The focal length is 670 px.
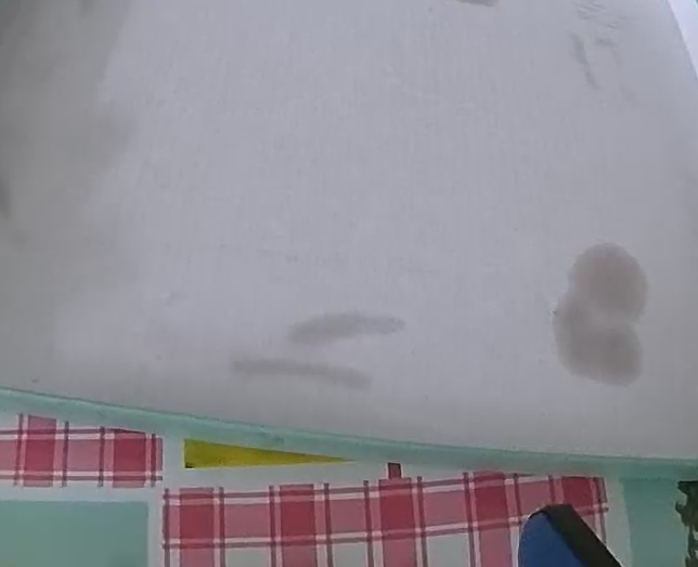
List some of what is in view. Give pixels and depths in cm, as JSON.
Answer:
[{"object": "empty tray", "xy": [334, 154], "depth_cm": 20.8}]

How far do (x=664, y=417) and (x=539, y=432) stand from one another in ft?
0.141

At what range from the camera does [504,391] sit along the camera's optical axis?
180 millimetres

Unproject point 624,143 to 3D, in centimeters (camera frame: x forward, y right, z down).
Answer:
(22.3, 10.1, -5.0)

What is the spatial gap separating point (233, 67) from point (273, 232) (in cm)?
6.8

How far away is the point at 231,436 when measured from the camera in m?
0.163

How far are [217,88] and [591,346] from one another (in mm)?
146

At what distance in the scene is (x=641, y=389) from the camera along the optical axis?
0.606 feet

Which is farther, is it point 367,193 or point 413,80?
point 413,80

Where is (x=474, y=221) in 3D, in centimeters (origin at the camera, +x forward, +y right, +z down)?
(20.2, 3.9, -1.9)

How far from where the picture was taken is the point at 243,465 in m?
0.168

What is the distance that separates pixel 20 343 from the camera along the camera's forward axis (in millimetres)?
172

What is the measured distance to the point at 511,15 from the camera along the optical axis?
0.806ft

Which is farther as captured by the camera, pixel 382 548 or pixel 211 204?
pixel 211 204

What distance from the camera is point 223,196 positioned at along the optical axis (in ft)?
0.651

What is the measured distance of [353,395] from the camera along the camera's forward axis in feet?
0.579

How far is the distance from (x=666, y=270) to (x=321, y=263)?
0.114 meters

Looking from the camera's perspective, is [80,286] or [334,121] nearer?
[80,286]
